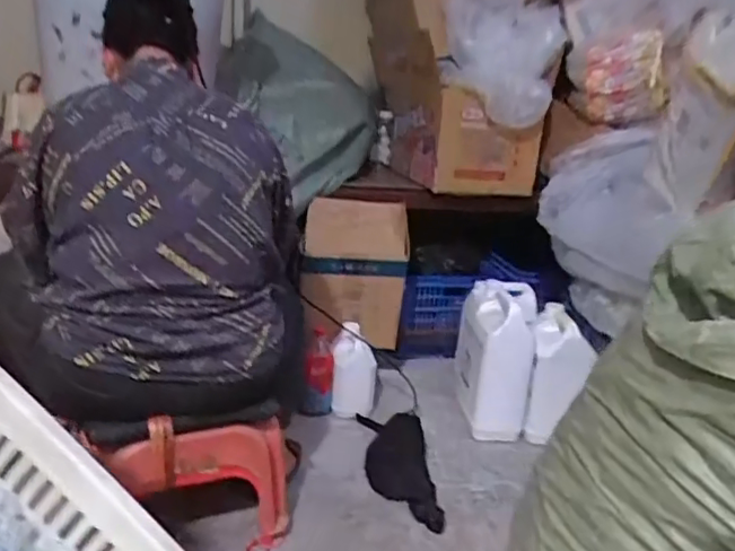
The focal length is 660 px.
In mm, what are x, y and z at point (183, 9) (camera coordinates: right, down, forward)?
(-366, -529, 1307)

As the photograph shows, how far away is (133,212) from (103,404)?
0.30 m

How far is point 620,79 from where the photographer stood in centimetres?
144.7

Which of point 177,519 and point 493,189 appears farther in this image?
point 493,189

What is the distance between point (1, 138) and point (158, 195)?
4.839ft

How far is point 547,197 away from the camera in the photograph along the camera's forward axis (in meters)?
1.56

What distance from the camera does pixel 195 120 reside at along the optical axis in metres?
1.09

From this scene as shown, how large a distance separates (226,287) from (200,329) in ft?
0.25

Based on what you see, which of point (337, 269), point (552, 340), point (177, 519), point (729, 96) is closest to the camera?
point (729, 96)

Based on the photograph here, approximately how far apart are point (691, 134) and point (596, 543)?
718mm

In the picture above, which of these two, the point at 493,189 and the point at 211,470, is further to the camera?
the point at 493,189

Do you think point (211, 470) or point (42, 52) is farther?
point (42, 52)

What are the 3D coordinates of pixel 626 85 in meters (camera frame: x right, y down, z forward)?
(0.574, -0.422, 1.458)

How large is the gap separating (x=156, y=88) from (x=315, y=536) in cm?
88.5

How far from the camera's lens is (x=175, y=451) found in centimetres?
108.1

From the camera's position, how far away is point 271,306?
113.7 centimetres

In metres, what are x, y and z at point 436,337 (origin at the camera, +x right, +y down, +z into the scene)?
(0.218, 0.195, 2.077)

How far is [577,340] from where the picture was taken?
1.57m

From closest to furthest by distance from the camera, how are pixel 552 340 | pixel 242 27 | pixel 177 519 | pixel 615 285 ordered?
1. pixel 177 519
2. pixel 552 340
3. pixel 615 285
4. pixel 242 27

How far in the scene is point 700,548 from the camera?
65.8 cm

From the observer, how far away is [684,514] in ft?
2.17

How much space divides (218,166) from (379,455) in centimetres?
72.4

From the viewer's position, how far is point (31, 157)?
1.02m
